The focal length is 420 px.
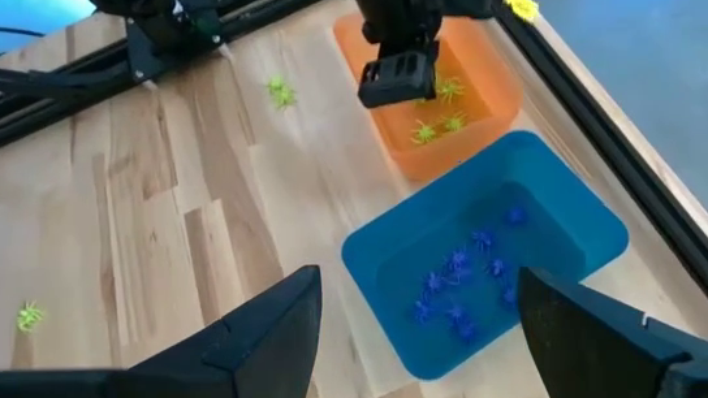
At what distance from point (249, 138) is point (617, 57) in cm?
140.5

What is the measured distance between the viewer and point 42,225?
516 millimetres

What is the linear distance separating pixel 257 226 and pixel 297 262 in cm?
6.2

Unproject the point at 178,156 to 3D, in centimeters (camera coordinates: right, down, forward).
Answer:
(-20.3, -4.9, 50.9)

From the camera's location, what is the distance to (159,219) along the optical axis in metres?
0.48

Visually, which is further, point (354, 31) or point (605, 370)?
point (354, 31)

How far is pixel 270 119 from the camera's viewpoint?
49.8 centimetres

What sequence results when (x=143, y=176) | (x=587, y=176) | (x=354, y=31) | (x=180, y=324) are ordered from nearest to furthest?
(x=587, y=176) < (x=180, y=324) < (x=354, y=31) < (x=143, y=176)

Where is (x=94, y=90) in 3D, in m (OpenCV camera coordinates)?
(-0.333, -0.140, 0.569)

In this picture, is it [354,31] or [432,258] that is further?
[354,31]

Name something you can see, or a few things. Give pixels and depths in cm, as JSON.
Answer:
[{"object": "teal bin", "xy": [532, 236], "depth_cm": 35.9}]

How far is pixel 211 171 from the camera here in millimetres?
488

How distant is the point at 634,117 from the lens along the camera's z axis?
1269mm

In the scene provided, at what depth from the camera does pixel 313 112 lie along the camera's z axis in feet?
1.60

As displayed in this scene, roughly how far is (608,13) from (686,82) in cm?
37.9

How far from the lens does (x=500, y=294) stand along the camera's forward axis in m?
0.34

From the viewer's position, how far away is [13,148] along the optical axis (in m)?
0.59

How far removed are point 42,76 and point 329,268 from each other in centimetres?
43.9
